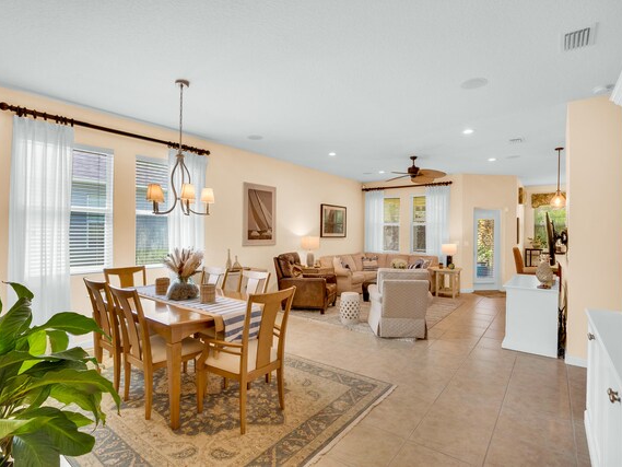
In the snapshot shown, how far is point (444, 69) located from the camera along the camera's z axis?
2.82 metres

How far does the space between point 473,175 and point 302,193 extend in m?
4.15

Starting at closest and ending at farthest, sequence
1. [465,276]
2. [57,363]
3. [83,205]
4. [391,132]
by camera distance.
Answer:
[57,363], [83,205], [391,132], [465,276]

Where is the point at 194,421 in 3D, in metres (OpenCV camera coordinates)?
(-0.86, 1.38, 2.39)

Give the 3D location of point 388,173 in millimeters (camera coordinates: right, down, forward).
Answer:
(1849, -1431, 7772)

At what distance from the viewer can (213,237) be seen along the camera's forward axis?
5.24m

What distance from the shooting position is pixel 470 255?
25.3 feet

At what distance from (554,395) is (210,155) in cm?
510

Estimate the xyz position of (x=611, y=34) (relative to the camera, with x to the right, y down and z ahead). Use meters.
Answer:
(2.12, -1.40, 2.30)

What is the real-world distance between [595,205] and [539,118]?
4.36 feet

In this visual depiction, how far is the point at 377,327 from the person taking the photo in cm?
441

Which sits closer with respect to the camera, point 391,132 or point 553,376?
point 553,376

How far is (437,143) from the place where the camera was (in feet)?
17.1

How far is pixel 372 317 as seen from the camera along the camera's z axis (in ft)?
15.4

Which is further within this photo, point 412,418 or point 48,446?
point 412,418

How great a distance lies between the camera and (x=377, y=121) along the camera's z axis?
4.24 metres

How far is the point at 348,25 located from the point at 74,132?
3336mm

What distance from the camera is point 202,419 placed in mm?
2425

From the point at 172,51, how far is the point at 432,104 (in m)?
2.65

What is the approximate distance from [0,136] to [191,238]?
231 cm

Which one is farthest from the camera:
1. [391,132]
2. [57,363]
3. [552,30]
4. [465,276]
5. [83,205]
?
[465,276]

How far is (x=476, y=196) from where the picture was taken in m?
7.76

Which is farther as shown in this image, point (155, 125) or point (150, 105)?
point (155, 125)
